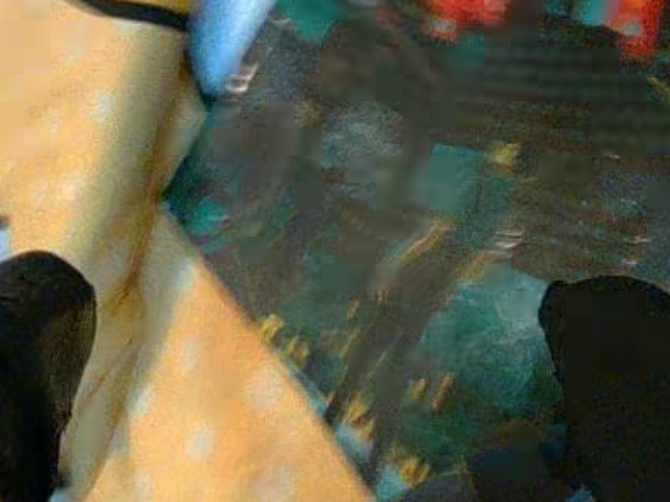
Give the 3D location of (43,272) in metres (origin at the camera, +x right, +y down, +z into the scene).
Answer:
(-0.040, 0.003, 0.091)

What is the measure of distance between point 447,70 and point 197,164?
0.273 ft

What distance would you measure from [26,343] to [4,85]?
0.20m

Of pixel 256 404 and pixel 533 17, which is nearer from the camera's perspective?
pixel 533 17

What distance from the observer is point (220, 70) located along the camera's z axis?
0.20 meters

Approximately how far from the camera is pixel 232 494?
183 mm

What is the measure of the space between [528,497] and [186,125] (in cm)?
14.0

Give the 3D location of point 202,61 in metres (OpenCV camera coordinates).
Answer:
(-0.041, -0.059, 0.208)

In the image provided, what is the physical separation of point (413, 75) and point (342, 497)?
9.8 cm

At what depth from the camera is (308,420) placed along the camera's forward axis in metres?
0.17

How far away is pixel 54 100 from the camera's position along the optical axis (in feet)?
0.70

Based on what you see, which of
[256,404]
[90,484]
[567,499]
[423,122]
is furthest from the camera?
[90,484]

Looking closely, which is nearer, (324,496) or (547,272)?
(547,272)

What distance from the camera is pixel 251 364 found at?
18.2cm

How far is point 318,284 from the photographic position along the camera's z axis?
16.6 cm

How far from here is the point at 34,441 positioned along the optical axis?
7.6cm

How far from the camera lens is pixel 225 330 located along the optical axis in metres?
0.19

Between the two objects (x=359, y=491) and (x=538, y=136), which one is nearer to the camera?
(x=538, y=136)

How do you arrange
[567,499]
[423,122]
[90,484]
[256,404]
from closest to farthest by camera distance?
[567,499] → [423,122] → [256,404] → [90,484]

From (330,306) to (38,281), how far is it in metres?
0.09

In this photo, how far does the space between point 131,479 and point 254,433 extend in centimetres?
5.8

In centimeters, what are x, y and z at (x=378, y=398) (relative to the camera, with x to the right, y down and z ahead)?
(0.9, 3.2, 15.1)

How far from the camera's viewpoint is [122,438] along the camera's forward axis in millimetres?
213
